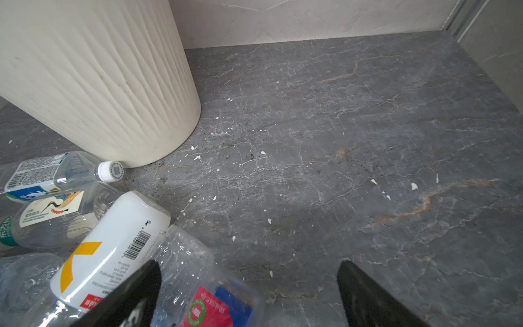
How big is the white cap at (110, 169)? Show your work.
True size ≈ 3.0 cm
Edges: (109, 161), (112, 182)
Size in pixels = sqrt((112 - 109)^2 + (182 - 161)^2) = 21 px
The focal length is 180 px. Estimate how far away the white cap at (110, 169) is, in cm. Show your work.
Distance = focal length * true size / size in pixels = 180 * 3.0 / 21 = 25.7 cm
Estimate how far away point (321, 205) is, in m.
0.243
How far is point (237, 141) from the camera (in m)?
0.319
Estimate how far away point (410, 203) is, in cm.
23.0
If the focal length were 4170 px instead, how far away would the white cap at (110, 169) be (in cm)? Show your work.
Distance = focal length * true size / size in pixels = 4170 * 3.0 / 21 = 595.7 cm
